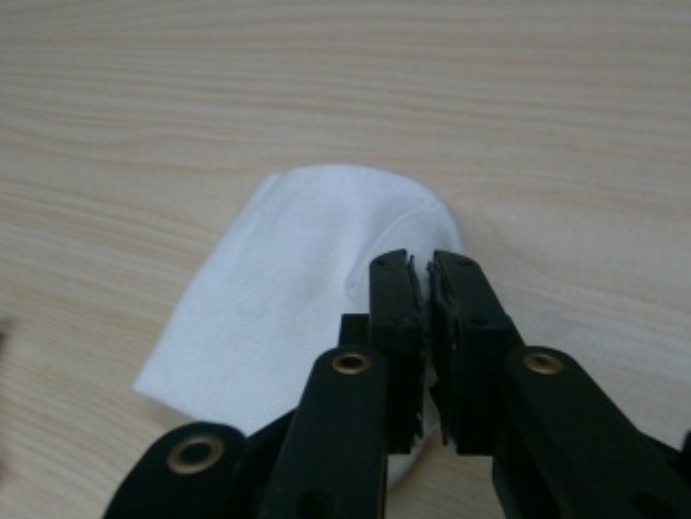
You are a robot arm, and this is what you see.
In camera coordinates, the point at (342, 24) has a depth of 22.7 cm.
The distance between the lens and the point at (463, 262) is 9.8 cm.
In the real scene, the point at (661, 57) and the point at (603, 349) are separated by 12.1 cm, point to point.
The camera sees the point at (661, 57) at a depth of 16.8 cm.
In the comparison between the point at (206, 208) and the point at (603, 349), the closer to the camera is the point at (603, 349).
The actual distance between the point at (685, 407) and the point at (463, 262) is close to 7.2 cm.
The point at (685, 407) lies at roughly 11.1 cm from the camera.
